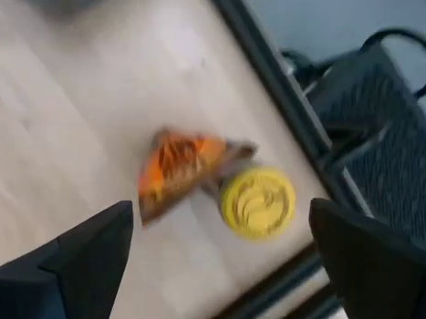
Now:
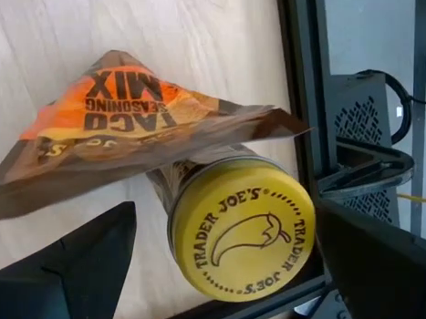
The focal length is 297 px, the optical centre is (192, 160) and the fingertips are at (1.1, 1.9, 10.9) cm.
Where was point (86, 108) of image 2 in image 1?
[161, 170]
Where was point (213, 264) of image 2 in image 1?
[246, 226]
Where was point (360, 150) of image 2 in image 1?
[344, 129]
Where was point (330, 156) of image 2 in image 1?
[324, 140]
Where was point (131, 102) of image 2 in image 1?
[183, 160]
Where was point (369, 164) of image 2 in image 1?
[352, 137]
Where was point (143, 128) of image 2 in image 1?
[193, 173]
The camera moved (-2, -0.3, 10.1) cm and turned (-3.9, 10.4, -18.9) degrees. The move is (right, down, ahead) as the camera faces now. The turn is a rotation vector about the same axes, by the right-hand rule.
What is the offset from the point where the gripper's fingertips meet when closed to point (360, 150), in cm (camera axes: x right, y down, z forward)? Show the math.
In image 1: (344, 129)
Lens distortion: small
Corrected for the turn = (344, 129) rotated by (3.9, -10.4, 18.9) degrees = (287, 151)
Shift in x = 287 - 360 = -73 px
Pixels from centre = 287 - 192 = 95 px
Depth = (focal length * move right - pixels from centre * move ahead) / shift = (297 * (-2) - 95 * 10.1) / (-73) = (-594 - 959.5) / (-73) = -1553.5 / (-73) = 21.3 cm
Right of the camera = (x - centre x) * depth / focal length = (360 - 192) * 21.3 / 297 = 12.0 cm
Down from the camera = (y - centre y) * depth / focal length = (150 - 160) * 21.3 / 297 = -0.7 cm
Offset = (right, down, depth) - fingertips = (12.0, -0.7, 21.3) - (1.1, 1.9, 10.9) = (10.9, -2.6, 10.4) cm
Would closing now pinch that exact spot? no
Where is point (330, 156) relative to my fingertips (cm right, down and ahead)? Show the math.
In image 1: (324, 140)
Lens distortion: small
Corrected for the turn = (324, 140) rotated by (3.9, -10.4, 18.9) degrees = (267, 155)
Shift in x = 267 - 330 = -63 px
Pixels from centre = 267 - 192 = 75 px
Depth = (focal length * move right - pixels from centre * move ahead) / shift = (297 * (-2) - 75 * 10.1) / (-63) = (-594 - 757.5) / (-63) = -1351.5 / (-63) = 21.5 cm
Right of the camera = (x - centre x) * depth / focal length = (330 - 192) * 21.5 / 297 = 10.0 cm
Down from the camera = (y - centre y) * depth / focal length = (156 - 160) * 21.5 / 297 = -0.3 cm
Offset = (right, down, depth) - fingertips = (10.0, -0.3, 21.5) - (1.1, 1.9, 10.9) = (8.9, -2.2, 10.6) cm
Would closing now pinch that exact spot? no
